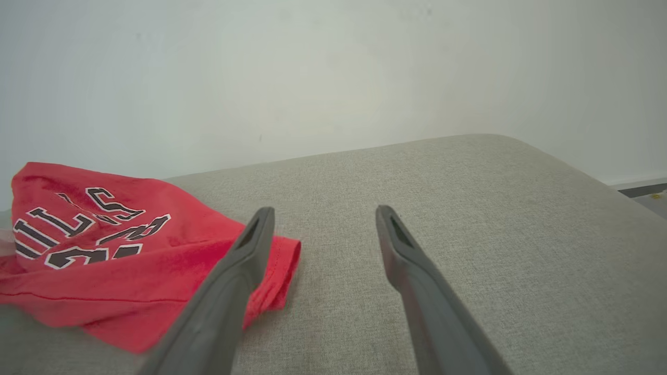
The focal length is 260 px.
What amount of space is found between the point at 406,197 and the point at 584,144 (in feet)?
2.082

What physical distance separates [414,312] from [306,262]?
0.526 feet

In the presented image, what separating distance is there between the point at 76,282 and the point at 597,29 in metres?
0.897

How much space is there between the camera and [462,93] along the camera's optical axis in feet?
1.797

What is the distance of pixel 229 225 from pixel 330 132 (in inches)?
15.47

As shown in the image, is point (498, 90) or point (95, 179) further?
point (498, 90)

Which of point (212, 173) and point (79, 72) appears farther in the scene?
point (79, 72)

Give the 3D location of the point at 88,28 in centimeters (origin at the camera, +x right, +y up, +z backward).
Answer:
(-48.1, 34.9, -46.7)

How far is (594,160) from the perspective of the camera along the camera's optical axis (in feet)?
2.051

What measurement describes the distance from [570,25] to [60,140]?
1144 millimetres

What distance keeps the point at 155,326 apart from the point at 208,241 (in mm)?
71

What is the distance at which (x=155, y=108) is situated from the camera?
0.544m

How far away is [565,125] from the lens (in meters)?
0.581

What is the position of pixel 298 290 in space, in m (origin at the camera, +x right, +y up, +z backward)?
(-0.029, -0.066, -0.203)

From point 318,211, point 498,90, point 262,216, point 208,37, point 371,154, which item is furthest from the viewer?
point 498,90

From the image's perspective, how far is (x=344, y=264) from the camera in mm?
219

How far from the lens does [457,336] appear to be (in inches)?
2.37

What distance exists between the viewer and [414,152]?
1.315 feet

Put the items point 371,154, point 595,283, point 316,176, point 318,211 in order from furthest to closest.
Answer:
point 371,154, point 316,176, point 318,211, point 595,283

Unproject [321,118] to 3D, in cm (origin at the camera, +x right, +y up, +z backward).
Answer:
(-3.0, 19.7, -56.7)

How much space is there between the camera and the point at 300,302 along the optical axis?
0.638 ft

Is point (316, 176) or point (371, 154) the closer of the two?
point (316, 176)

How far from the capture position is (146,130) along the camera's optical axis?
0.567m
